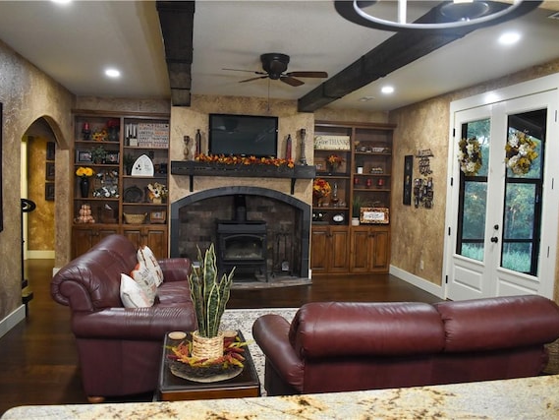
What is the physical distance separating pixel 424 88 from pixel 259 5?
11.0 feet

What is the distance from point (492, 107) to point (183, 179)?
13.6ft

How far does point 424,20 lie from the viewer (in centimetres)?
318

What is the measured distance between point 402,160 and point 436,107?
123cm

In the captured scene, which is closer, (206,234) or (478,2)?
(478,2)

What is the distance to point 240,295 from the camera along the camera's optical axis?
20.0 ft

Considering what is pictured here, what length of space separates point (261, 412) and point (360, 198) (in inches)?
276

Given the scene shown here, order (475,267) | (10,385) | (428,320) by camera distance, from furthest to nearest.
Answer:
(475,267)
(10,385)
(428,320)

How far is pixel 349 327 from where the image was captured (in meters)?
2.03

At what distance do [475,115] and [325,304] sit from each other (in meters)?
4.30

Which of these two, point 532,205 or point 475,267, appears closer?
point 532,205

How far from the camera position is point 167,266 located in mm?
4738

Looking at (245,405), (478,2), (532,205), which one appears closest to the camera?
(245,405)

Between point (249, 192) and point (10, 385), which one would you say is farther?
point (249, 192)

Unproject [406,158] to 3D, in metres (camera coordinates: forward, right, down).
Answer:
(7.35, 2.00, -0.80)

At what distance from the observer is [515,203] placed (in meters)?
4.88

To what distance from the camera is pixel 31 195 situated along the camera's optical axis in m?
8.13

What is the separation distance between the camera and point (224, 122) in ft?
22.2

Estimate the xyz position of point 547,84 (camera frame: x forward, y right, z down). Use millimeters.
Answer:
(4422, 2544, -1193)

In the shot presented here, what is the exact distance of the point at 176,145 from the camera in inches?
263

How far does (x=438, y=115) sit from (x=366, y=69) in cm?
248

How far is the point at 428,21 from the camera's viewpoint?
3120 mm

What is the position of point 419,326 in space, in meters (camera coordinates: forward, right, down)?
(2.11, 0.63, 0.52)
